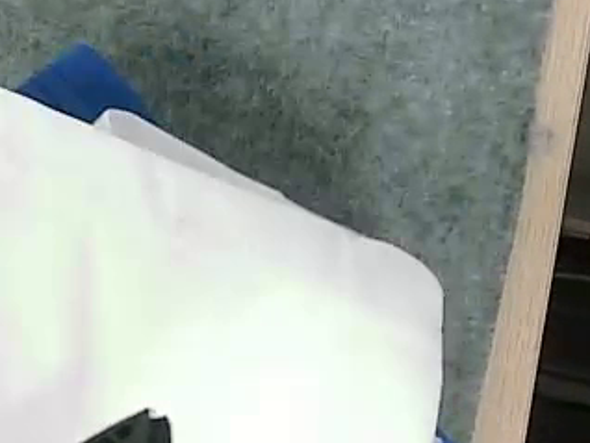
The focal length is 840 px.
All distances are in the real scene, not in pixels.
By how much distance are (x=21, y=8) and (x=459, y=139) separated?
13.5cm

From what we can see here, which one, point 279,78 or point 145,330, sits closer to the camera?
point 145,330

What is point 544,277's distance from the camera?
0.801 feet

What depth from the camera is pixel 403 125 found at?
0.252 m

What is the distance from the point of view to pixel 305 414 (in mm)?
203

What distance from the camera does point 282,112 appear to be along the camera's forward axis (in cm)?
25.1

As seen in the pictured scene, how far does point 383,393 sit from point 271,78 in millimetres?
100

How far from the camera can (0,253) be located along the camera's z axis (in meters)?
0.206

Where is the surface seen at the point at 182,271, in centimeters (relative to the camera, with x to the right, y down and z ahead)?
(-2.8, 1.2, 20.9)

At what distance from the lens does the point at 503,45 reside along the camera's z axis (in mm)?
256

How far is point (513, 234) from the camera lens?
247mm

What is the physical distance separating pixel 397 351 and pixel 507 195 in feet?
0.225

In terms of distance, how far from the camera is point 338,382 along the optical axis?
204 mm

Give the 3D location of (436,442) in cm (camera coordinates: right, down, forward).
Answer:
(3.8, 5.9, 22.5)

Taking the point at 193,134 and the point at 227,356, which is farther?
the point at 193,134

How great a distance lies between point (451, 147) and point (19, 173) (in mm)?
122

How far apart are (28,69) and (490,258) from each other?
14.6 cm

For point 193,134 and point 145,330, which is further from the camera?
point 193,134

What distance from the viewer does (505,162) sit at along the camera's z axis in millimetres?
251

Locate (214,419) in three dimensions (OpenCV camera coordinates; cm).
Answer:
(-2.0, 4.9, 20.3)

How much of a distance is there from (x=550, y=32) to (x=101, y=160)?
13.5 cm
